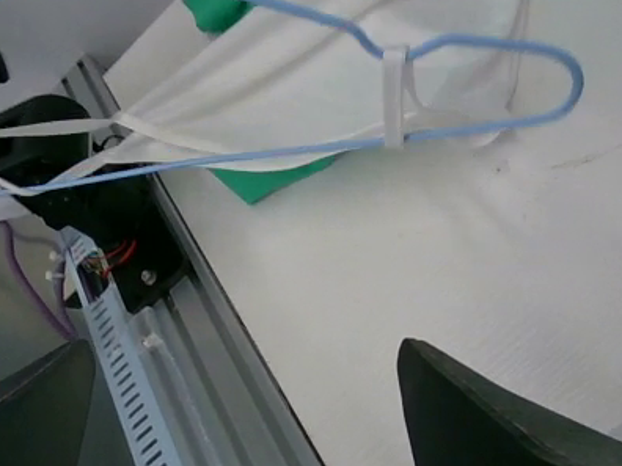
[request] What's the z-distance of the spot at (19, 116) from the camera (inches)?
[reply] 17.9
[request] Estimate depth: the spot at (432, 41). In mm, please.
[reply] 431
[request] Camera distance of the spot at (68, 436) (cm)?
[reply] 12.3
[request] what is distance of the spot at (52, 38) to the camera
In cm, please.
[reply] 72.5
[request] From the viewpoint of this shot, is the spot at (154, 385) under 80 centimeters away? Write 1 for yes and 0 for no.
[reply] 1
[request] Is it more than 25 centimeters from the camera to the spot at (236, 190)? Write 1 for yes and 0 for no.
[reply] 1
